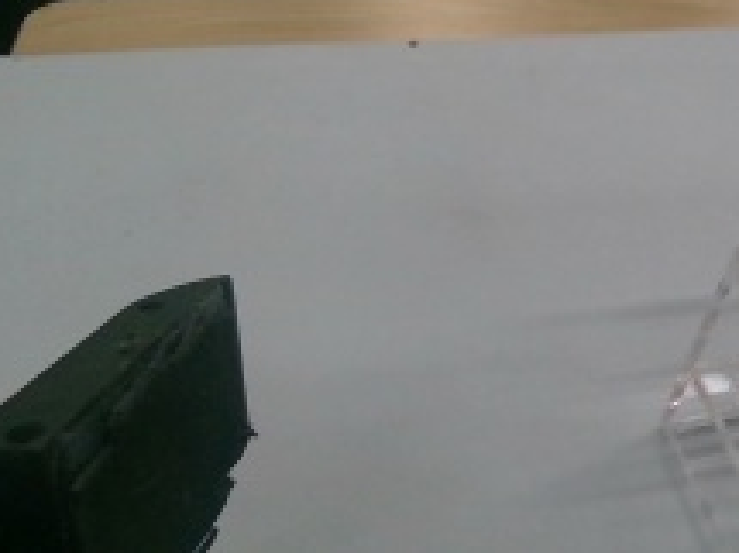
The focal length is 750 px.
Which is farther away in this picture, the spot at 410,513 or the spot at 321,266?
Options: the spot at 410,513 | the spot at 321,266
the spot at 321,266
distance from camera to the spot at 25,266?
Options: 26.8 centimetres | 38.2 centimetres | 54.3 centimetres
26.8 centimetres
Which has more distance from the camera: the spot at 170,53 or the spot at 441,407?
Options: the spot at 441,407 | the spot at 170,53
the spot at 170,53
Where along the depth axis is the spot at 544,180, counting from the camera?
Options: 29.7 centimetres | 14.0 centimetres
29.7 centimetres
The spot at 458,118 is how far from the camera?
Options: 50.3 centimetres | 21.4 centimetres | 32.8 centimetres | 14.0 centimetres
32.8 centimetres
Distance of the spot at 458,118 relative to the spot at 441,407?
Options: 10.1 centimetres | 15.4 centimetres | 23.5 centimetres
15.4 centimetres
